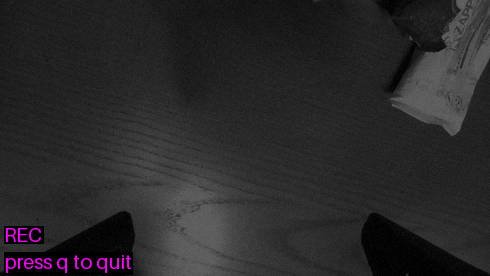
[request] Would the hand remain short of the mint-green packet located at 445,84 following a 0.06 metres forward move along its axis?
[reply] yes
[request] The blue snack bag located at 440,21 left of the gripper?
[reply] no
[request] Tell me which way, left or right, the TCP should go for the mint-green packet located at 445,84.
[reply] right
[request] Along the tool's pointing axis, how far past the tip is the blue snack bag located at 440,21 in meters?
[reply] 0.137
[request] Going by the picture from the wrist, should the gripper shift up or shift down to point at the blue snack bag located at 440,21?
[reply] up
